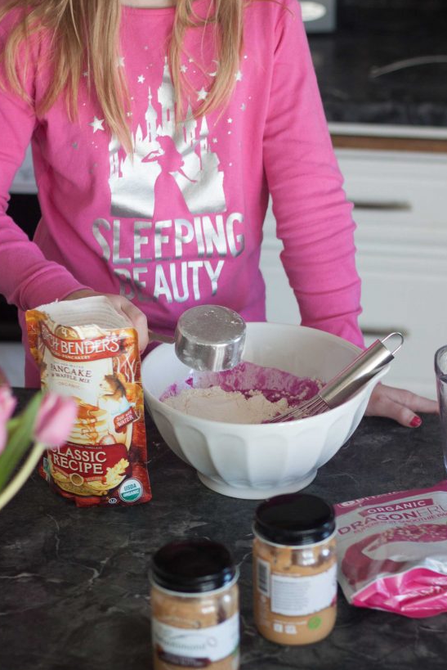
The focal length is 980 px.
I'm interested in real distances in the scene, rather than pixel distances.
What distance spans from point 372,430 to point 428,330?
104 cm

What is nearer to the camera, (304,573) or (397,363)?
(304,573)

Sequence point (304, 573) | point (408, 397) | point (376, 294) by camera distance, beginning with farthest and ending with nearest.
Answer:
point (376, 294)
point (408, 397)
point (304, 573)

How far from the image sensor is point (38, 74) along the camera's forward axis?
3.91 feet

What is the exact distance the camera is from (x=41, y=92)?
1.20m

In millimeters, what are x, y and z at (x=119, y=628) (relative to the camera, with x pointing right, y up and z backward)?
(-82, -231, -774)

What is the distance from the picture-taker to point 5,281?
1157 millimetres

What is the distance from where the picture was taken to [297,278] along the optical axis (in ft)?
4.39

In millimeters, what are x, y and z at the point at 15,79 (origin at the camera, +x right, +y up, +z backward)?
(-245, 301, -1173)

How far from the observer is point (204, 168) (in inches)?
49.2

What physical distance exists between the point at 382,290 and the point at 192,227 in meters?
0.87

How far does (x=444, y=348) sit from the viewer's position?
3.39 feet

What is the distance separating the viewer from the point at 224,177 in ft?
4.13

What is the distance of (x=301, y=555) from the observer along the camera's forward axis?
2.34 ft

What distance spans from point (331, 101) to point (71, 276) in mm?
946

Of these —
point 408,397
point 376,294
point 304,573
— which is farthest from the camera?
point 376,294

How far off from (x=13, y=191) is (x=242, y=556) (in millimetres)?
1391

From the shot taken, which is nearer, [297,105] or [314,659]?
[314,659]

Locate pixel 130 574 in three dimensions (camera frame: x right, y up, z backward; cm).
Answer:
(-8, -20, -84)

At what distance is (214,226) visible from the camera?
50.3 inches

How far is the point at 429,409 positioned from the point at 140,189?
17.6 inches

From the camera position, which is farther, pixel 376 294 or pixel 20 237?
pixel 376 294

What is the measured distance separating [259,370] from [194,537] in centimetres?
27
